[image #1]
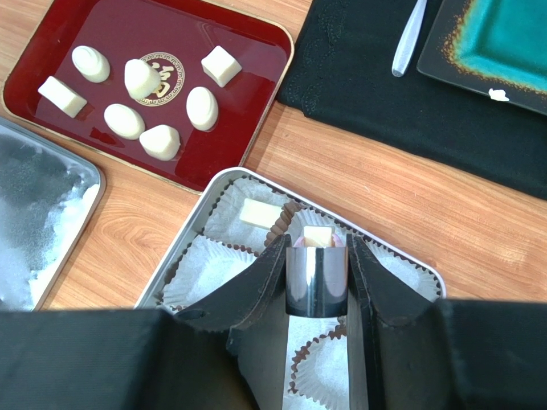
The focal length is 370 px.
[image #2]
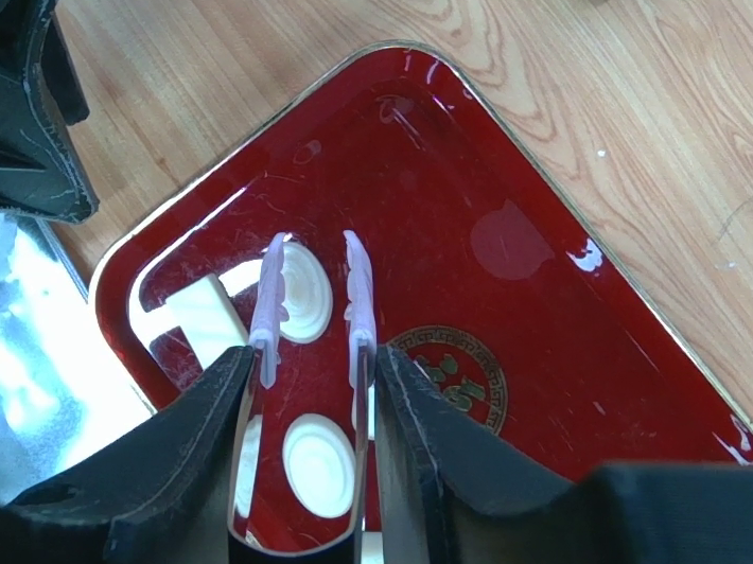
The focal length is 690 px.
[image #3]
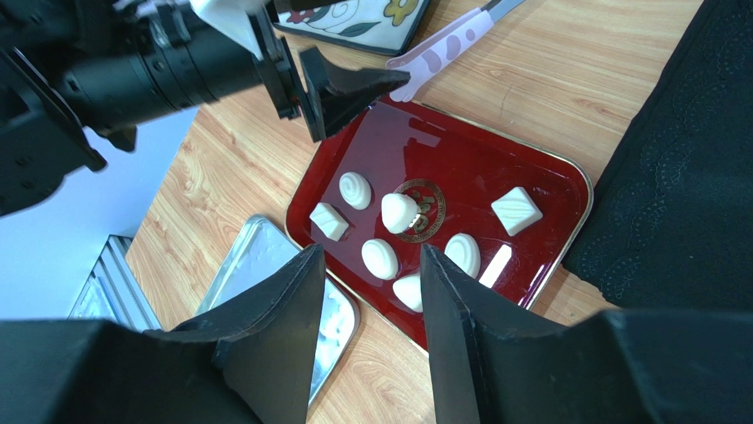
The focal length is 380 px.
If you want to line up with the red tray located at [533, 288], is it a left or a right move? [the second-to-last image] right
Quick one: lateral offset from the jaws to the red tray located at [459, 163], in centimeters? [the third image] 7.2 cm to the right
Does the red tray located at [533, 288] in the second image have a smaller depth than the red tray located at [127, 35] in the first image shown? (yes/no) yes
